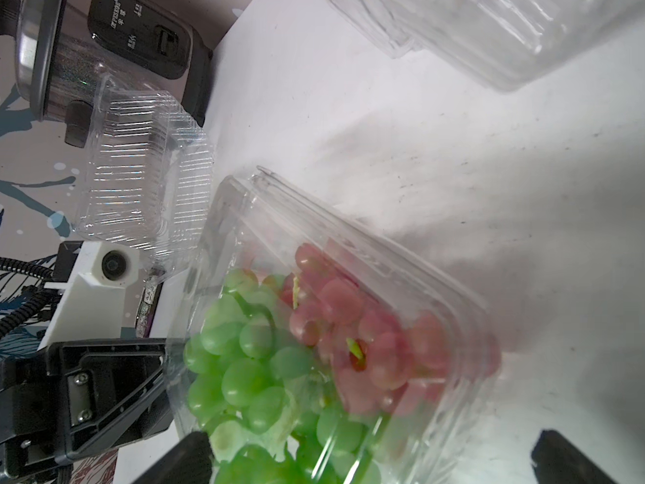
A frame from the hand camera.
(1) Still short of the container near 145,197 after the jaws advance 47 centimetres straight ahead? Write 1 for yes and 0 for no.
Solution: 0
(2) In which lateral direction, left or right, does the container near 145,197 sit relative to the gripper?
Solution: left
